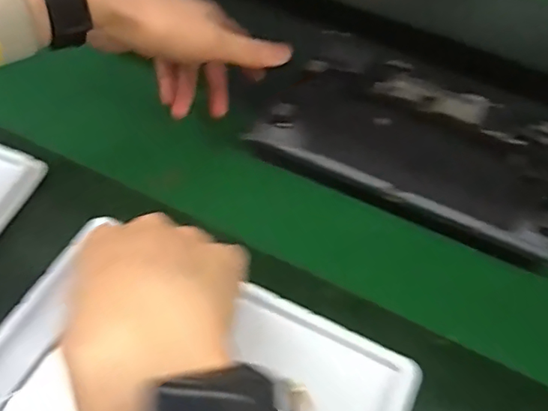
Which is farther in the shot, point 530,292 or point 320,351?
point 530,292

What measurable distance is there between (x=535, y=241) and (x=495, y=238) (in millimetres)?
30

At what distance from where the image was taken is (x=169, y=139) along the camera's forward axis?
51.7 centimetres

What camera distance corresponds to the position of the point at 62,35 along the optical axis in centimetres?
32.0

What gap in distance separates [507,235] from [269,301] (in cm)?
18.9

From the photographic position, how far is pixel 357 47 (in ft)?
1.703

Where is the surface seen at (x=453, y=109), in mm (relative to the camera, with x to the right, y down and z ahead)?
(160, -86, 472)

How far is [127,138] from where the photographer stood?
0.509 m

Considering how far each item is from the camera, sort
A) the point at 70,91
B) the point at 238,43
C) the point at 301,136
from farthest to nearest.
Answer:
1. the point at 70,91
2. the point at 301,136
3. the point at 238,43

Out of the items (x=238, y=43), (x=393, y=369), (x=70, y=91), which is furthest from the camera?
(x=70, y=91)

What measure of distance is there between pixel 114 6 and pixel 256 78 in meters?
0.165

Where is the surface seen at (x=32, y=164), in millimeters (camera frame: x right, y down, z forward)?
(-189, -32, 423)

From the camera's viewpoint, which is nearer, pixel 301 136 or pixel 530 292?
pixel 301 136

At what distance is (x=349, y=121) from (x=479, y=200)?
0.128 meters

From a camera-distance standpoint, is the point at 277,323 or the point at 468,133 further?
the point at 468,133

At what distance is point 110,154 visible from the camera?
1.668ft

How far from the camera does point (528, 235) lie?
1.304 ft

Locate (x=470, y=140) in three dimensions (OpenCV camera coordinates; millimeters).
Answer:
(169, -56, 453)

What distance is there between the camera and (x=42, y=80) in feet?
1.594

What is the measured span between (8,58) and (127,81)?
17.9 centimetres

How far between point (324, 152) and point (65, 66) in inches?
9.90

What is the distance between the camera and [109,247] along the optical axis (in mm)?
252

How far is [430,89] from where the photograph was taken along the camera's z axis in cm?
48.9
